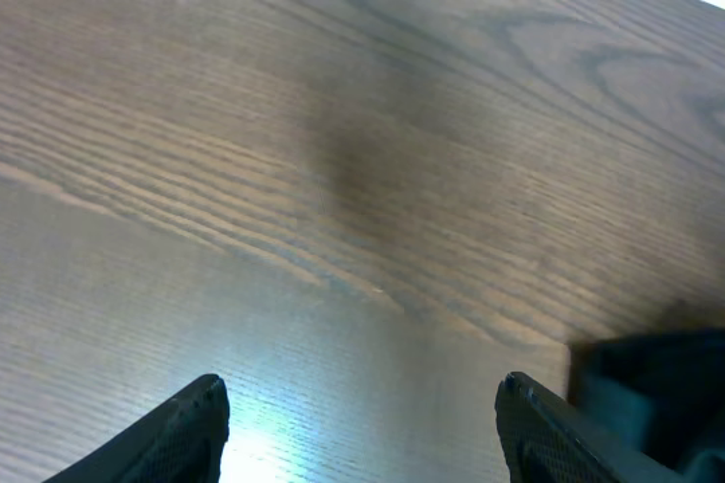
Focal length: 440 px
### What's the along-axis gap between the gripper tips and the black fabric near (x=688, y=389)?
5.8 inches.

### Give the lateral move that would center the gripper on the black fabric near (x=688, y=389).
I'd say 8.6 inches right.

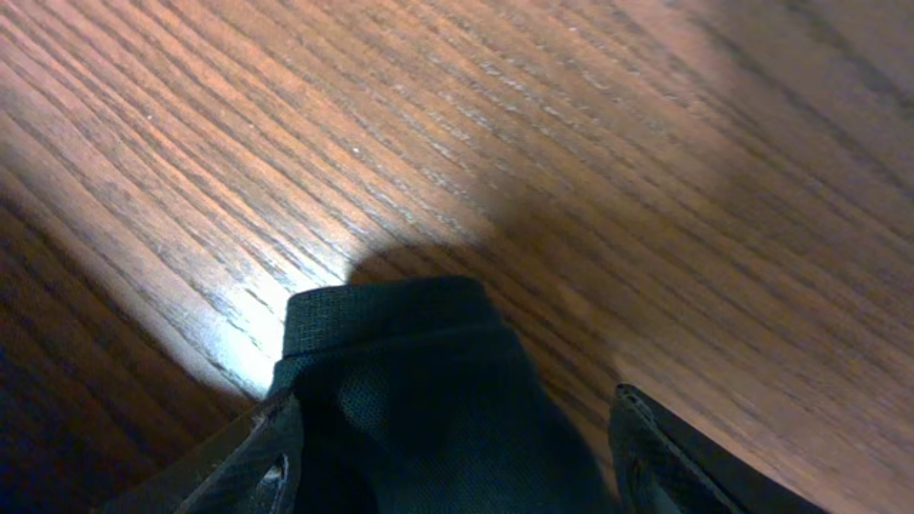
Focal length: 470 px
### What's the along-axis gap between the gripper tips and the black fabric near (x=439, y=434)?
0.2 inches.

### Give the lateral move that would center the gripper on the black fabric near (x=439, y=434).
I'd say 0.1 inches left.

